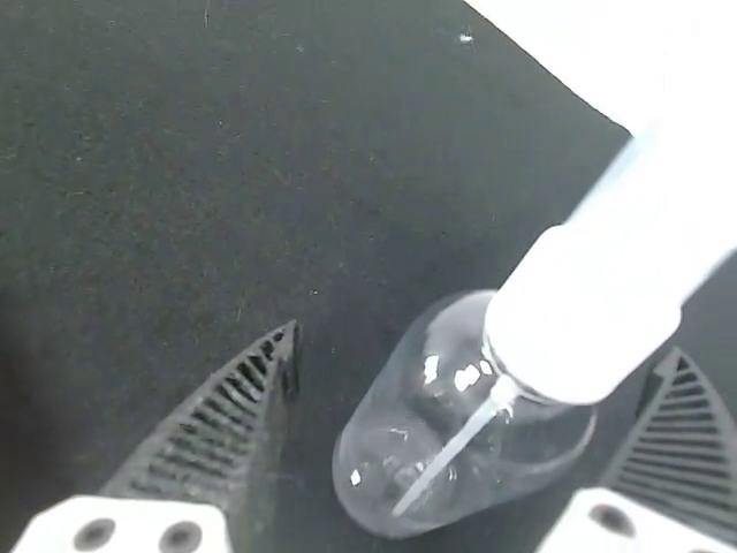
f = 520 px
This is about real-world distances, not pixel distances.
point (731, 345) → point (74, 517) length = 27.0 centimeters
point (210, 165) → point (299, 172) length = 3.9 centimeters
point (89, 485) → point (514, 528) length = 13.4 centimeters
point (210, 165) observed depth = 22.6 centimeters
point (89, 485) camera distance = 15.4 centimeters
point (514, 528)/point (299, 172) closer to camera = Point (514, 528)
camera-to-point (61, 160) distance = 21.4 centimeters
